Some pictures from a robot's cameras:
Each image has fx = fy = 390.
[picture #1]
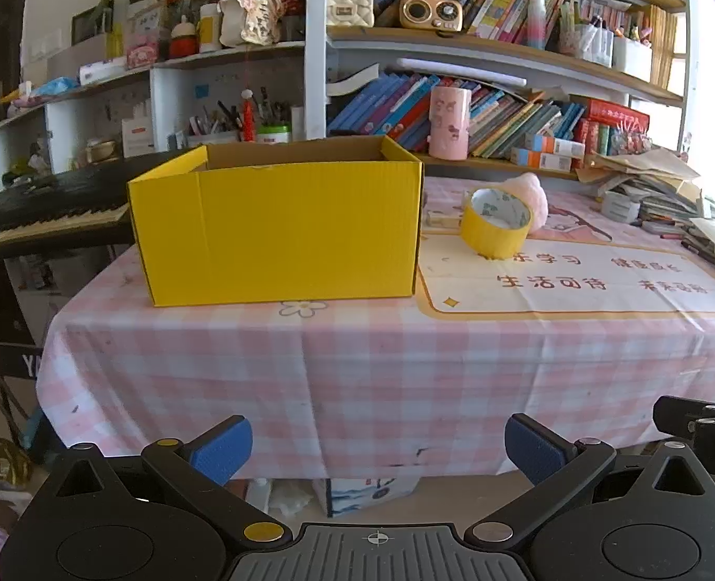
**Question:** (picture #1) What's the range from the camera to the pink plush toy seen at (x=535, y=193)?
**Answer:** Close to 0.455m.

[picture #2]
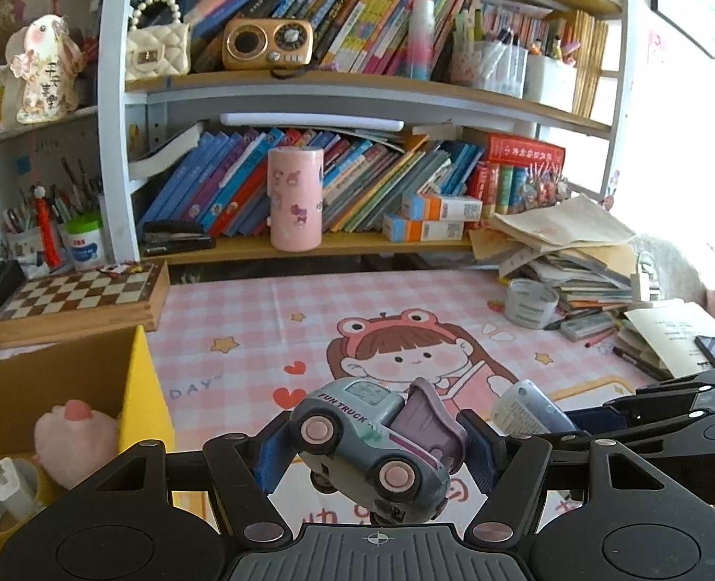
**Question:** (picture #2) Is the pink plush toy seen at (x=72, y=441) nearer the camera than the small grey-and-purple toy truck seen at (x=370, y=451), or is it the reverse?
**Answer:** The small grey-and-purple toy truck is nearer the lens.

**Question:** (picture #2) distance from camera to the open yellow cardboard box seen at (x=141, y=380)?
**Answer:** Somewhere near 0.230m.

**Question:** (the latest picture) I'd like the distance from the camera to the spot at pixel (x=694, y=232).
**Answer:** Its depth is about 1.049m.

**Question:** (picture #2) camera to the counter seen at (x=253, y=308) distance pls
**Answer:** About 0.528m.

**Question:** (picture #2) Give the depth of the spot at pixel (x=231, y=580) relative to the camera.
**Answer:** Roughly 0.044m from the viewpoint.

